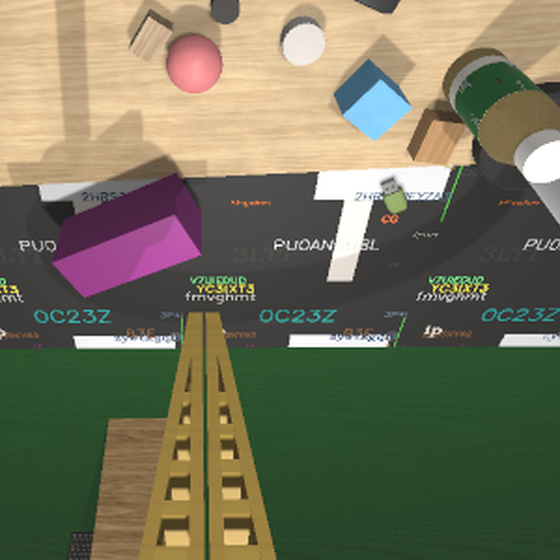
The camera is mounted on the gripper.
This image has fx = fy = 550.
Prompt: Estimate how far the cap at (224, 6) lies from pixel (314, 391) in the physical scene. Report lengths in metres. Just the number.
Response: 1.798

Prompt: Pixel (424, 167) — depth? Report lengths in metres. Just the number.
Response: 0.483

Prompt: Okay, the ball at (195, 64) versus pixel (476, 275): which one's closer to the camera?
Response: ball at (195, 64)

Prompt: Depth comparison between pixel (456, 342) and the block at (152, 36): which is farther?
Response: pixel (456, 342)

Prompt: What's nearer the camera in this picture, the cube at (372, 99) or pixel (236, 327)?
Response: cube at (372, 99)

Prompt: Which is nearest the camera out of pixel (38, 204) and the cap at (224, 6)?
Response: cap at (224, 6)

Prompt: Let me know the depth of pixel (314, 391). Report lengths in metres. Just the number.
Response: 2.045

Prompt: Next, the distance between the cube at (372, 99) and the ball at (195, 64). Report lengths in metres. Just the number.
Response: 0.128

